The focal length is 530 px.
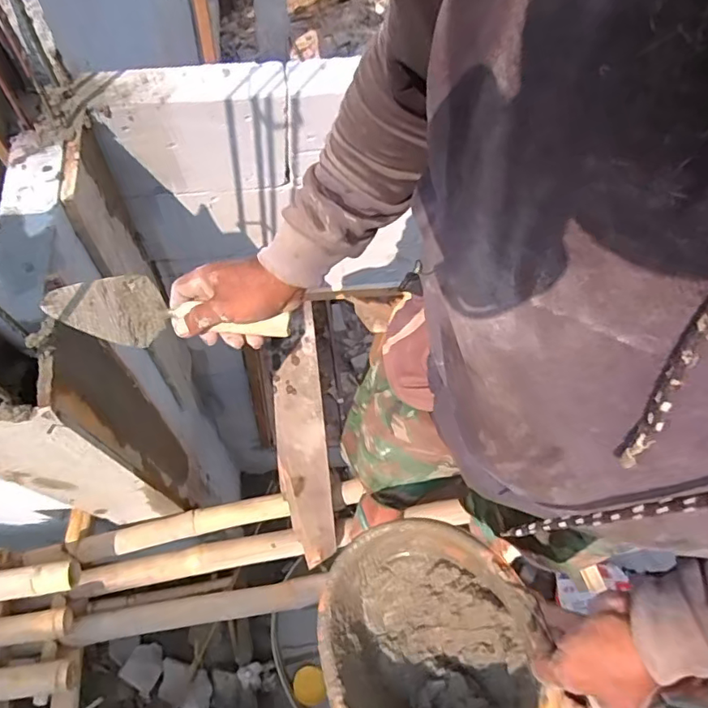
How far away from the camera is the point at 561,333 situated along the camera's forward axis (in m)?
0.267

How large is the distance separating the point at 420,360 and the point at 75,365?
80.6cm

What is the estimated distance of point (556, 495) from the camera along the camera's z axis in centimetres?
36.8

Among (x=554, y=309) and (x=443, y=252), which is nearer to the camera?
(x=554, y=309)

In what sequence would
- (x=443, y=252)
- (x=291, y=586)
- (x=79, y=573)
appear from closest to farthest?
(x=443, y=252) → (x=79, y=573) → (x=291, y=586)

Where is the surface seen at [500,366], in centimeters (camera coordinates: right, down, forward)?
(8.6, 0.7, 32.9)

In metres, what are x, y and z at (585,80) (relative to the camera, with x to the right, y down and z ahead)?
(0.079, -0.094, 0.194)

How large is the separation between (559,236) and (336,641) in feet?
1.782

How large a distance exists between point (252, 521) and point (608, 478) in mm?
1128

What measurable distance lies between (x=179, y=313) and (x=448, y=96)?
392mm

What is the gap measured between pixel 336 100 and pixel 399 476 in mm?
591

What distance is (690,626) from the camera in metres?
0.421

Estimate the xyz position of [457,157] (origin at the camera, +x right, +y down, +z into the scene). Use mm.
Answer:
(50, -97, 269)

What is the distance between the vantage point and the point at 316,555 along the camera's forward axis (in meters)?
1.223

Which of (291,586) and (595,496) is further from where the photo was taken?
(291,586)

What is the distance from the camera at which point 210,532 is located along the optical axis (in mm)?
1283

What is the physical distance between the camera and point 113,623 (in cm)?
118.0

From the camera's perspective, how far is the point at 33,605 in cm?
111.5

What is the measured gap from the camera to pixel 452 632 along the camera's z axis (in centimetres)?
68.0

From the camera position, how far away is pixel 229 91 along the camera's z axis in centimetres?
78.6

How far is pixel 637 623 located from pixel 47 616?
112.1 centimetres

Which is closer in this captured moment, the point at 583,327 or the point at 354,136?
the point at 583,327

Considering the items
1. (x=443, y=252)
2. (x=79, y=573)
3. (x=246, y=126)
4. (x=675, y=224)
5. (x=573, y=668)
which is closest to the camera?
(x=675, y=224)
